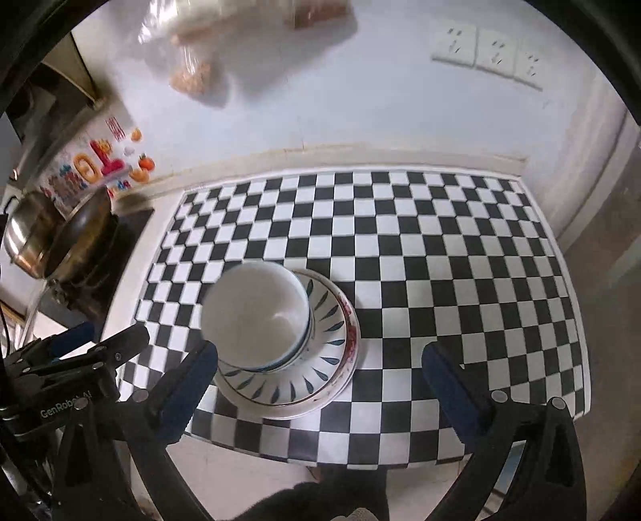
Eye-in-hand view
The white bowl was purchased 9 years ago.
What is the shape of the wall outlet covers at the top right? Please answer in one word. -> Rectangular
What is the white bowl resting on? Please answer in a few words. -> A stack of plates
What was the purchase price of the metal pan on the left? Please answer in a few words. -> The photo cannot show that.
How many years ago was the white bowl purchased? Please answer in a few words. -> 9 years ago
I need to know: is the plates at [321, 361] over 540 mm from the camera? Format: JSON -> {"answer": false}
